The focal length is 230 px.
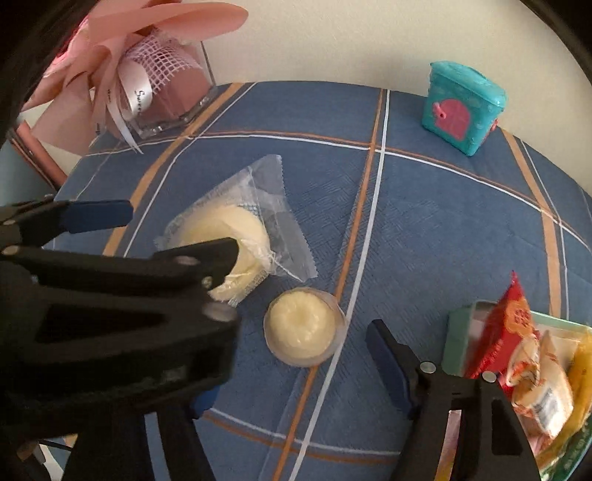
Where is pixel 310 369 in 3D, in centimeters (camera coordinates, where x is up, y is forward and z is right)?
(-6.3, 12.1, 0.7)

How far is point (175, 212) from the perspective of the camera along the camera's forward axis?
0.175 m

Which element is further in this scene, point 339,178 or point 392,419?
point 339,178

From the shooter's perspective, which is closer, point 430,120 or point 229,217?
point 229,217

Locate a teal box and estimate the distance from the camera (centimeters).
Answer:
(463,107), 13.8 centimeters

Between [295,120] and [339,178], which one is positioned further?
[295,120]

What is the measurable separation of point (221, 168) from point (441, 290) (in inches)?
8.02

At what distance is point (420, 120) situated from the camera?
202 mm

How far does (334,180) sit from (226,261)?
0.117 meters

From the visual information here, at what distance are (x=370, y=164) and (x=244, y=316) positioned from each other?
0.500 ft

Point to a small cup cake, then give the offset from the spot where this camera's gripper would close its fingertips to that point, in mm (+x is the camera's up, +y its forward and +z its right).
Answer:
(303, 331), offset (4, -29, 1)

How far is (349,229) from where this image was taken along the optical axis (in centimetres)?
15.1

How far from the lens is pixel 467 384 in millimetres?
60

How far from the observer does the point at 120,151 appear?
0.832 feet

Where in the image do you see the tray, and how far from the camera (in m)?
(457, 340), 0.099 m

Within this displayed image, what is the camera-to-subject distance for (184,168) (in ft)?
0.644

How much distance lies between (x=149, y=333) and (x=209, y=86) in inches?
15.16

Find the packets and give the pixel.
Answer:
(514,326)

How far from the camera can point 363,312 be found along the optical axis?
13.1cm

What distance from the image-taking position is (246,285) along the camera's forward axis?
12.8 cm

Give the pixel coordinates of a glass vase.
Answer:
(155, 85)

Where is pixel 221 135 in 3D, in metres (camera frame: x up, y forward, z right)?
(0.135, 0.212, -0.085)
